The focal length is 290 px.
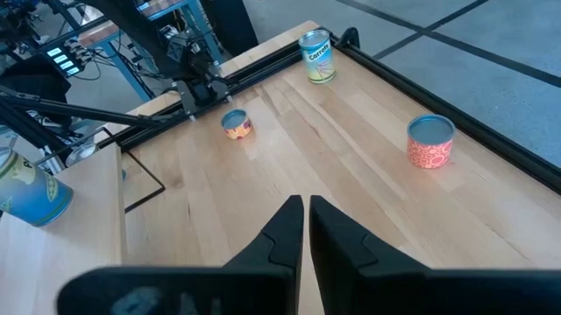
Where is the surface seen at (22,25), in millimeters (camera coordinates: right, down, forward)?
(-1515, -765, 1645)

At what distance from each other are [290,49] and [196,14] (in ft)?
4.336

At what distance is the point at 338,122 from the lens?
1.859ft

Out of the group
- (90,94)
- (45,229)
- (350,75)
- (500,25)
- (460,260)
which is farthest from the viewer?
(90,94)

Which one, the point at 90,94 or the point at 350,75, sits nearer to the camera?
the point at 350,75

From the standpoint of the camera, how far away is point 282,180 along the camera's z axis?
0.514 meters

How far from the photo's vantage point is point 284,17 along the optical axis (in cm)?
313.1

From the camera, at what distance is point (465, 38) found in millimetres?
1984

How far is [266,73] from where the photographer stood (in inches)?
29.61

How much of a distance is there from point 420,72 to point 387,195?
5.802 feet

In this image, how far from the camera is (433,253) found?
1.190 ft

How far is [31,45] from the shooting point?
1728 millimetres

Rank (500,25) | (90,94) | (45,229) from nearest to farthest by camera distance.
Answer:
(45,229), (500,25), (90,94)

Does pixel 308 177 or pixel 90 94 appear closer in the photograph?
pixel 308 177

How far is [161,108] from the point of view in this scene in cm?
77.6

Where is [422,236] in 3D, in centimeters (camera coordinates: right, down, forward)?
(19.5, 11.0, 38.0)

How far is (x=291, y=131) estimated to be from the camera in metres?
0.592

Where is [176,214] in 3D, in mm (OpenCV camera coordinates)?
(-196, 113, 536)

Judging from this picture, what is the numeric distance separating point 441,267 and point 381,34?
7.841ft

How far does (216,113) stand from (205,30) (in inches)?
56.90

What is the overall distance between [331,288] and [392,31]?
264.7cm

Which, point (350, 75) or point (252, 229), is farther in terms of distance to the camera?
point (350, 75)

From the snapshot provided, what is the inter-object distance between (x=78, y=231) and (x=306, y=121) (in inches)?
17.07
